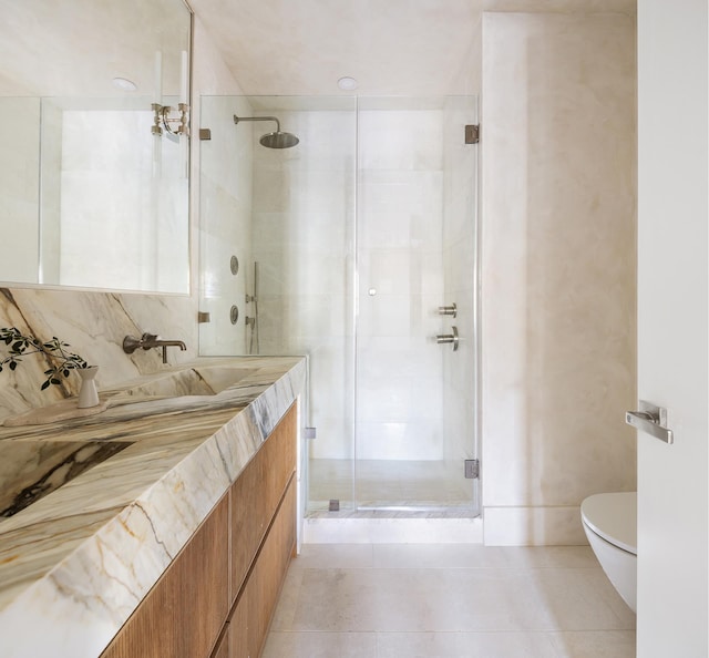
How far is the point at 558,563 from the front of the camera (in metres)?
1.87

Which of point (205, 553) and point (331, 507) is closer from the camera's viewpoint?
point (205, 553)

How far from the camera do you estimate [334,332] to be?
2.18 metres

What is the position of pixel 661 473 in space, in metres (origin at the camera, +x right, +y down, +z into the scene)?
(0.65, 0.30, 0.90)

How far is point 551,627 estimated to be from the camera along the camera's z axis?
4.82 ft

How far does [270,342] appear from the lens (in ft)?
7.13

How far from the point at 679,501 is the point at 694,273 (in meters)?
0.45

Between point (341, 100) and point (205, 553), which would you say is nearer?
point (205, 553)

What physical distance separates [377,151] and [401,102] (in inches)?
10.6

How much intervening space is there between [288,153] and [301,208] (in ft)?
0.94

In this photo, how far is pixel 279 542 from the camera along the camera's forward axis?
4.69 ft

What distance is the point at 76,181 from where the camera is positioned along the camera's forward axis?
45.0 inches

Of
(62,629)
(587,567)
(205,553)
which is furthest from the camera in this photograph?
(587,567)

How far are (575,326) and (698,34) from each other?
1.41 metres

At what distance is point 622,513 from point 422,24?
2.22 metres

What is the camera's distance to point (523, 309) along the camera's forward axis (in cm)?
201

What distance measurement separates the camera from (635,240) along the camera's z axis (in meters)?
2.01

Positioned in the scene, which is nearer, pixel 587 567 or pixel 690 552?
pixel 690 552

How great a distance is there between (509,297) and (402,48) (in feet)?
4.53

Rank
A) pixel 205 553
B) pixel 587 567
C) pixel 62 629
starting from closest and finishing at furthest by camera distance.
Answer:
pixel 62 629
pixel 205 553
pixel 587 567

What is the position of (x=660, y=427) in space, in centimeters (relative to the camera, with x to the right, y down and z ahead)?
(62, 20, 88)

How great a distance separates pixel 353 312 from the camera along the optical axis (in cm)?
218

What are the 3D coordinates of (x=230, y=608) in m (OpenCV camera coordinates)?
(-0.26, 0.59, 0.91)
